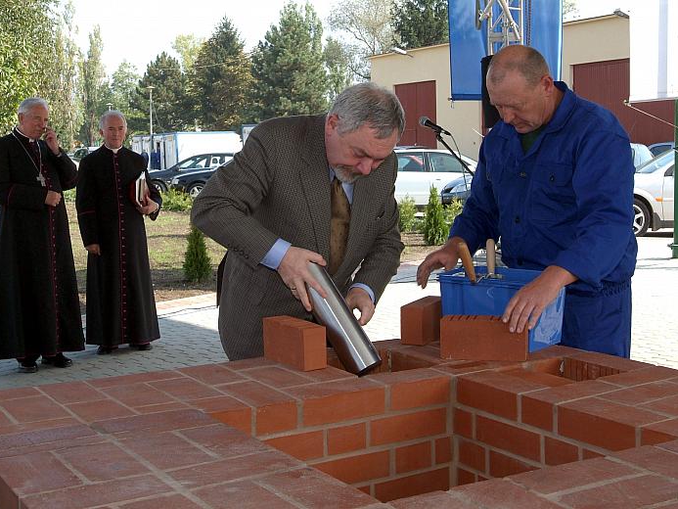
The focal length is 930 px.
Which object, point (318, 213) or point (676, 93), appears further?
point (676, 93)

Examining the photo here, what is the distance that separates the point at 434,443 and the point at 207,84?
6001 centimetres

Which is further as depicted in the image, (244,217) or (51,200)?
(51,200)

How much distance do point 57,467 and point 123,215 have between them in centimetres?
561

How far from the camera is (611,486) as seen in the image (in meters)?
1.49

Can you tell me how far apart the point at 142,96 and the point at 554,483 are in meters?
67.5

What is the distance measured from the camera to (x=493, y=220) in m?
3.26

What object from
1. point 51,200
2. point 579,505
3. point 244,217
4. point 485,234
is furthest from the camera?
point 51,200

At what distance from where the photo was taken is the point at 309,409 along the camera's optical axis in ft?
6.73

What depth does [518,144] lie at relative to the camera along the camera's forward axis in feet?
9.83

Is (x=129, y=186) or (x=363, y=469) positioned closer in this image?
(x=363, y=469)

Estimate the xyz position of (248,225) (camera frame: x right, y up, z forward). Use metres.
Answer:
(-0.26, 0.08, 2.66)

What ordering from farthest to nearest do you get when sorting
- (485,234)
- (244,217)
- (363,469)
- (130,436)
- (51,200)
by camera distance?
1. (51,200)
2. (485,234)
3. (244,217)
4. (363,469)
5. (130,436)

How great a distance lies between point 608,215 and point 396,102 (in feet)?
2.25

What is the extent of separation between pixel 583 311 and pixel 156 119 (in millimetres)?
64524

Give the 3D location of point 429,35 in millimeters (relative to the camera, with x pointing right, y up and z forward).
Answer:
(4255, 10341, 43805)

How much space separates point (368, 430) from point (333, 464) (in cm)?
12

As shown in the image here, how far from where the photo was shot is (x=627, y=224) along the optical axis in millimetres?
2688

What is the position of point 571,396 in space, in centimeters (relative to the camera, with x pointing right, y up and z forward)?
(51, -31, 204)

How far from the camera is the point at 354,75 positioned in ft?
211

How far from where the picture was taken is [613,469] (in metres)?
1.57

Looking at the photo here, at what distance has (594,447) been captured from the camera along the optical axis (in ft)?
6.24

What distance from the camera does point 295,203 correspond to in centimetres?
286
